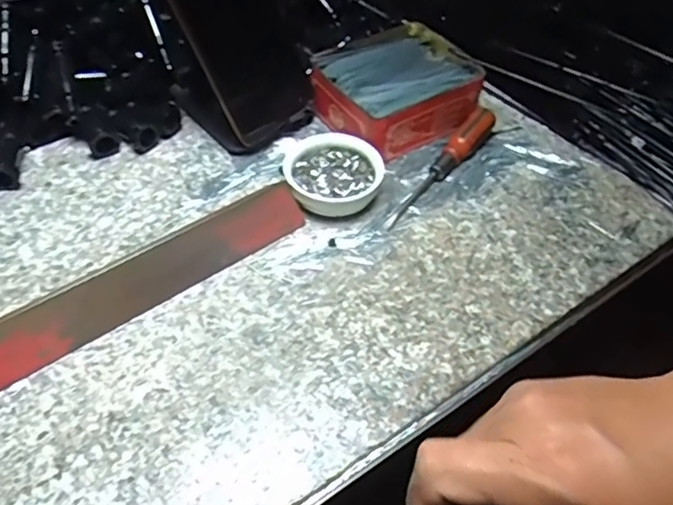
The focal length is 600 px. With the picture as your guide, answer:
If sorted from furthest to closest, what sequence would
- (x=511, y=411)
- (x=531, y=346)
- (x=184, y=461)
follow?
(x=531, y=346), (x=184, y=461), (x=511, y=411)

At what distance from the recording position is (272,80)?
0.482 m

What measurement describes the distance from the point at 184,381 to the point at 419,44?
0.369 metres

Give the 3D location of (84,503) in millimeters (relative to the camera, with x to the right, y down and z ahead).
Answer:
(-131, 131, 310)

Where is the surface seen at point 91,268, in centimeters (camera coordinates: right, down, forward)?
(-16.8, 1.1, 41.1)

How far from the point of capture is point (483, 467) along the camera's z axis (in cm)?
20.0

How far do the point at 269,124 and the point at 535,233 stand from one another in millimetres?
225

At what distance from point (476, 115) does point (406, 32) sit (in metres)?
0.116

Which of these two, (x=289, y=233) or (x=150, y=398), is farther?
(x=289, y=233)

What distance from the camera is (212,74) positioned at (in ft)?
1.462

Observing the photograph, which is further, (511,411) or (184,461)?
(184,461)

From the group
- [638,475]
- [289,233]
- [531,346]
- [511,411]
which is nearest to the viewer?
[638,475]

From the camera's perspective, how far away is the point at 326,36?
0.583 meters

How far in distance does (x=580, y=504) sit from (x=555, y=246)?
276 mm

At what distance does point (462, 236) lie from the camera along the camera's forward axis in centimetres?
44.2

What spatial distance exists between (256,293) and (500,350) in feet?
0.537

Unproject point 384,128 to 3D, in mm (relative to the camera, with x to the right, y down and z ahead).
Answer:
(37, -95, 459)

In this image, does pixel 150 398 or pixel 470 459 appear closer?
pixel 470 459

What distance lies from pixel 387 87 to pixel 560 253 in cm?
19.2

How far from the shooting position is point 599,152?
50.6 centimetres

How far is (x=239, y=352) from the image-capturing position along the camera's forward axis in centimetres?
37.2

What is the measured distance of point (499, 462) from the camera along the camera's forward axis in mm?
200

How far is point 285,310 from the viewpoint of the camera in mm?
393
